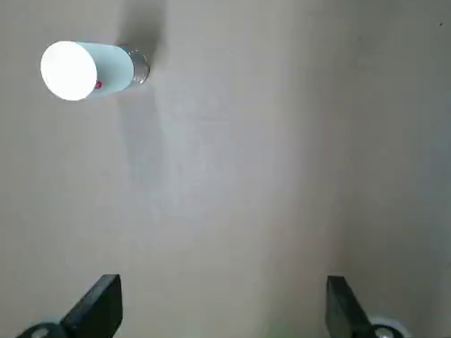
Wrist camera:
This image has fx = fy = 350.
> What up/down adjustment of the end effector, in its own frame, centers it on the oil pot seen at <91, 71> (inches)?
4.8 up
> The oil pot seen at <91, 71> — left of the gripper or not? Reply YES or NO.
YES
> how far till the fingertips are even with the oil pot seen at <91, 71>
I need it in inches. Number only.
8.5
